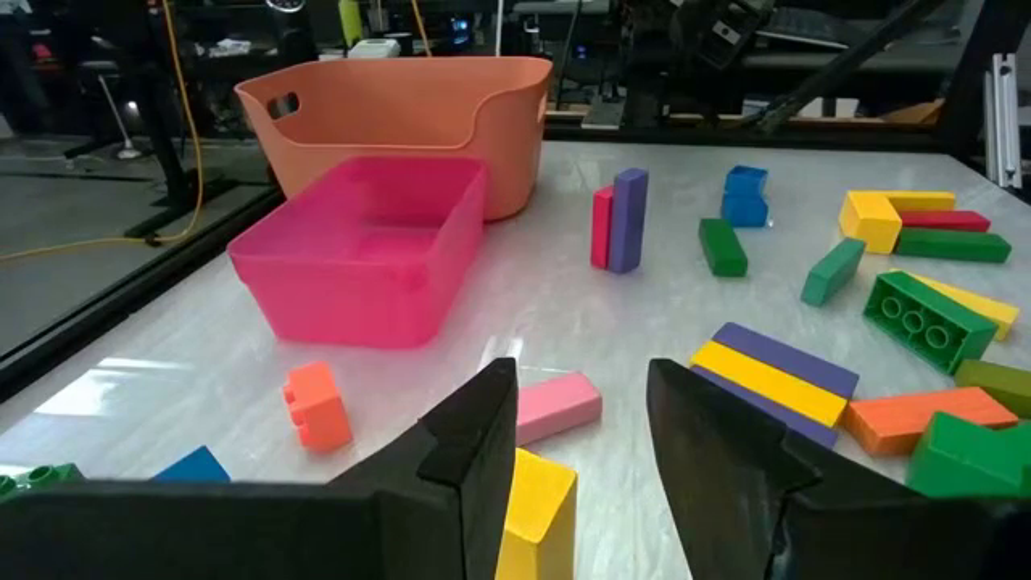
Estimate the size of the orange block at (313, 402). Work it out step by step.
Actual span ≈ 4.3 cm
Endpoints: (301, 368), (331, 448)
Span in the image = sqrt((331 - 301)^2 + (448 - 368)^2) = 85 px
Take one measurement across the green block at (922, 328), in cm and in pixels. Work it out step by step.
Actual span ≈ 3.6 cm
Endpoints: (911, 348), (942, 295)
Span in the image = sqrt((942 - 911)^2 + (348 - 295)^2) = 61 px
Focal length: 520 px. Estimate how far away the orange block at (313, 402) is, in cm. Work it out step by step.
Depth = focal length * actual span / span in the image = 520 * 4.3 / 85 = 26.3 cm
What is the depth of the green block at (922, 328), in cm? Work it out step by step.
Depth = focal length * actual span / span in the image = 520 * 3.6 / 61 = 30.7 cm
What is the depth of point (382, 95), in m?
0.586
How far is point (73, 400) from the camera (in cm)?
29.8
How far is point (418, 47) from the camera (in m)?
2.065
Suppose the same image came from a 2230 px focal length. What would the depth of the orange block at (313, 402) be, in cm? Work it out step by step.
Depth = focal length * actual span / span in the image = 2230 * 4.3 / 85 = 112.8 cm
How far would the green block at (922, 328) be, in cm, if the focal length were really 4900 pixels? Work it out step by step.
Depth = focal length * actual span / span in the image = 4900 * 3.6 / 61 = 289.2 cm
